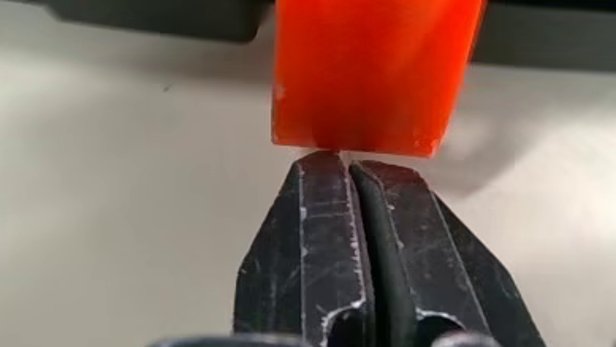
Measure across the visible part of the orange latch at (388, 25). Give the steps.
True size ≈ 2.8 cm
Endpoints: (276, 15), (479, 34)
Size in the image = √((479 − 276)² + (34 − 15)²) = 204 px
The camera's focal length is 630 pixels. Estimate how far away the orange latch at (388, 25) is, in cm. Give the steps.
Depth = focal length × true size ÷ size in the image = 630 × 2.8 ÷ 204 = 8.6 cm
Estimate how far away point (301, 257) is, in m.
0.068
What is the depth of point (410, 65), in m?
0.089
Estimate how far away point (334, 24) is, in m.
0.086
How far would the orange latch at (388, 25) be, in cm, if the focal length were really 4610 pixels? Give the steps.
Depth = focal length × true size ÷ size in the image = 4610 × 2.8 ÷ 204 = 63.3 cm
